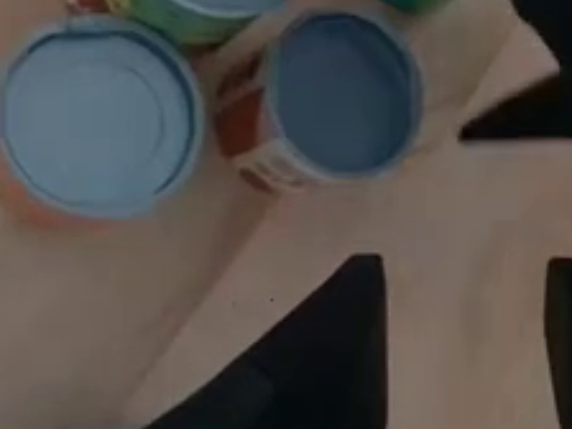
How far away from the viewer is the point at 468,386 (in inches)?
14.86

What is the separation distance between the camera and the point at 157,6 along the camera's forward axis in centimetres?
26.0

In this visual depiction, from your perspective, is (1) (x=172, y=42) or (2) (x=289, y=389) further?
(1) (x=172, y=42)

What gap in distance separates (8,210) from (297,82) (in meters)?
0.110

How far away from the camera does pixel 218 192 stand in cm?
33.8

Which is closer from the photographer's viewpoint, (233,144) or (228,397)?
(228,397)

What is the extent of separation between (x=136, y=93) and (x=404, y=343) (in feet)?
0.545

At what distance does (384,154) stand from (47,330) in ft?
0.442

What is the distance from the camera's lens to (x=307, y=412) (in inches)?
2.60

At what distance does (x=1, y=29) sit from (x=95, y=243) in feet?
0.278

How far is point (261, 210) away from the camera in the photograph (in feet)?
1.132

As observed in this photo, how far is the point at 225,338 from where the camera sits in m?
0.335

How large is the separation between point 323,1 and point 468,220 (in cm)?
12.2

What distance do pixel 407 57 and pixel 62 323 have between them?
0.157 metres

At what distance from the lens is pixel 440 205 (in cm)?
38.0

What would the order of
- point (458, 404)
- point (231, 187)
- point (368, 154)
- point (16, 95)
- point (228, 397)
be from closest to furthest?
point (228, 397), point (16, 95), point (368, 154), point (231, 187), point (458, 404)

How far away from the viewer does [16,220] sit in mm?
308

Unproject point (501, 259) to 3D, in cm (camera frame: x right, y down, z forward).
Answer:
(10.4, 2.2, 39.1)

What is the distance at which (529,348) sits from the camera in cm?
39.4

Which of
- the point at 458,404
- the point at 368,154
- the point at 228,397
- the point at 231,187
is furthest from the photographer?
the point at 458,404

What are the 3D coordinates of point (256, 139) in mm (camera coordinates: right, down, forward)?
(-10, -28, 306)

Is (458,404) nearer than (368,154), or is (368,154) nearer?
(368,154)

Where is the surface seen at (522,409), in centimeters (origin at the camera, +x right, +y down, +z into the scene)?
(11.3, 9.3, 38.8)
